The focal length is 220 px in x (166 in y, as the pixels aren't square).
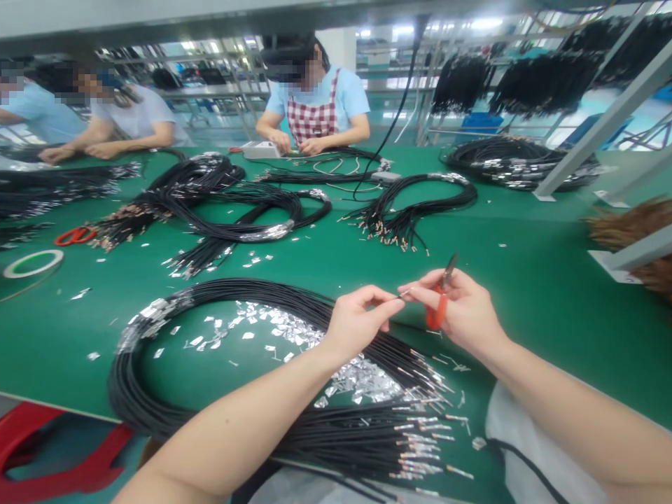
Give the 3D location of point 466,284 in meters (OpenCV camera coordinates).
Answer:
(0.141, 0.046, 0.235)

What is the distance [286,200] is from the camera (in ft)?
2.017

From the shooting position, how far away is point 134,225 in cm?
58.8

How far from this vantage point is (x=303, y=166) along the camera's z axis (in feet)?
2.653

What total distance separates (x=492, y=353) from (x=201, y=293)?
0.430 m

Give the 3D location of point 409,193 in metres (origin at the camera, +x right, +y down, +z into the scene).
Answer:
(0.219, -0.233, 0.649)

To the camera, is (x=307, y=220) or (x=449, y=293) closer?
(x=449, y=293)

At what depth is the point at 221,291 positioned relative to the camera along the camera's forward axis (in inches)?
15.70

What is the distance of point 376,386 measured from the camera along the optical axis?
0.288 metres

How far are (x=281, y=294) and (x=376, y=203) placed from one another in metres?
0.391

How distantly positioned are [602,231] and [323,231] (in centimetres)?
58.5

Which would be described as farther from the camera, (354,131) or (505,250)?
(354,131)

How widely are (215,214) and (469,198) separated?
0.717m

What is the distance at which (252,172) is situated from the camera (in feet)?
2.775

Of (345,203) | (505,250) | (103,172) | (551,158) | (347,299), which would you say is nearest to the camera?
(347,299)

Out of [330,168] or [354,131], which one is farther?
[354,131]

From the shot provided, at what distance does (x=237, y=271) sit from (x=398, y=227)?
0.383 metres

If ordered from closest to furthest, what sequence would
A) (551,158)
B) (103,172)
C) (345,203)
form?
(345,203)
(551,158)
(103,172)

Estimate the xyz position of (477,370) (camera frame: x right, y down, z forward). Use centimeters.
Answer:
(19.2, 21.2, 29.9)

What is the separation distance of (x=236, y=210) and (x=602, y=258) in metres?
0.852

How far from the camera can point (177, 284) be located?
449 millimetres

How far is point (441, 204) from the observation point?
58.0cm

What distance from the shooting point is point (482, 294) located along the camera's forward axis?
0.228m
